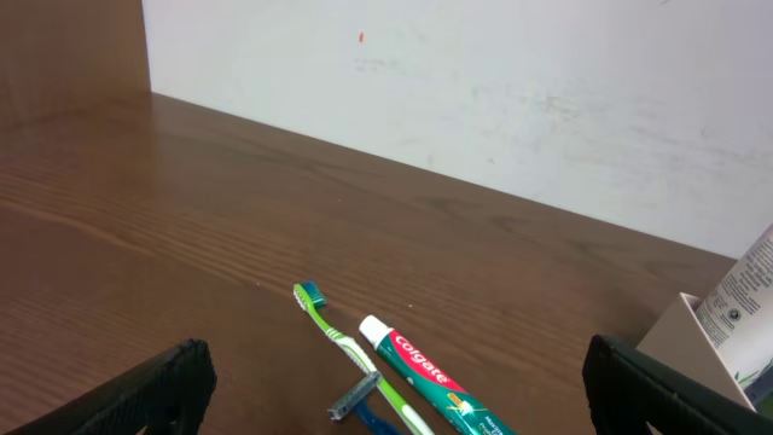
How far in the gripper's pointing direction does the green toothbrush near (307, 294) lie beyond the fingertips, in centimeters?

About 19.7 centimeters.

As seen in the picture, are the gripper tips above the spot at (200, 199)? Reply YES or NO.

NO.

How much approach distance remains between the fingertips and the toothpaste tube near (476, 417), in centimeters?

About 10.4 centimeters.

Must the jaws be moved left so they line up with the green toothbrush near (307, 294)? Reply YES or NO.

YES.

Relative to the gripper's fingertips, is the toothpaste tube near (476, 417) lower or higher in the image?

Lower.

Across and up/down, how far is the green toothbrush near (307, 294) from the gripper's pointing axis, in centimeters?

6.9 centimeters to the left / 13.0 centimeters down.

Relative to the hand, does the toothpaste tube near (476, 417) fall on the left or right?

Right.

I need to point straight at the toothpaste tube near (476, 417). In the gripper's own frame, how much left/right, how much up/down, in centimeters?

5.8 centimeters to the right / 16.1 centimeters down.

